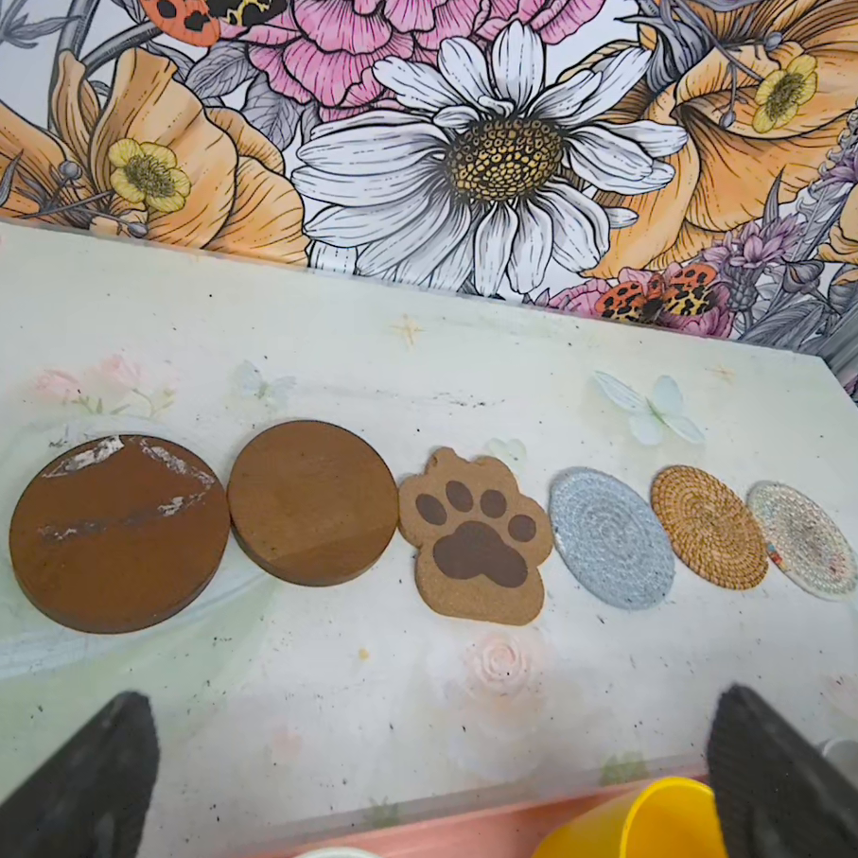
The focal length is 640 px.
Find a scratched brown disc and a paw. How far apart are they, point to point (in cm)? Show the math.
Scratched brown disc: pixel (115, 535), depth: about 34.7 cm
Paw: pixel (475, 527), depth: about 44.4 cm
Offset in the image plane: about 20.2 cm
Depth offset = 44.4 - 34.7 = 9.7 cm
Distance = sqrt(offset in the image plane^2 + depth offset^2) = sqrt(20.2^2 + 9.7^2) = 22.4 cm
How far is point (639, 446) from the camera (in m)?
0.58
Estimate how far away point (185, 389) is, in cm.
43.7
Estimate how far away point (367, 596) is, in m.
0.39
